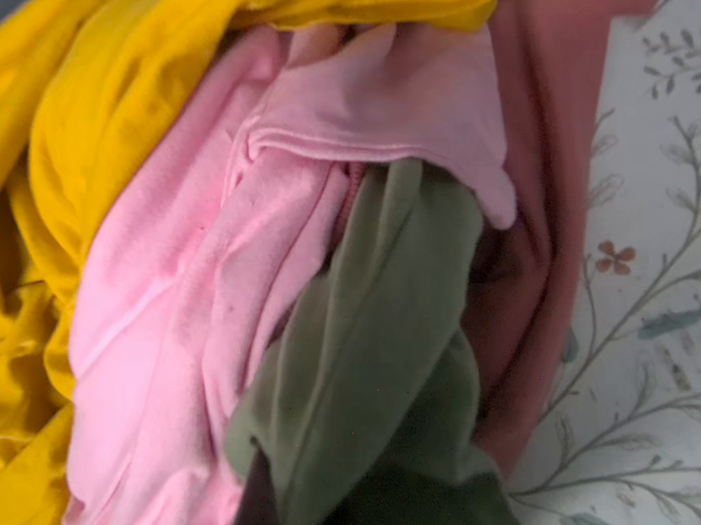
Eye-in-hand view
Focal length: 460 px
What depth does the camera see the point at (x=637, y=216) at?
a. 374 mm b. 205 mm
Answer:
b
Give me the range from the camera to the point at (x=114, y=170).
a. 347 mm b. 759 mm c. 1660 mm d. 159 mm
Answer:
d
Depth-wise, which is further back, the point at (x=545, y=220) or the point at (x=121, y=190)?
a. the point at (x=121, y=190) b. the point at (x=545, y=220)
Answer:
b
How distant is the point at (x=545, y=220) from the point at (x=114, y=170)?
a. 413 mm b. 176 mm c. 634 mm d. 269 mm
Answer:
b
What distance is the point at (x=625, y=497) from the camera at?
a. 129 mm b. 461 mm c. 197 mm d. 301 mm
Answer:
c
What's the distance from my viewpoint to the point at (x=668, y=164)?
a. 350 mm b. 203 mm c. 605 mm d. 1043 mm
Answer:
b
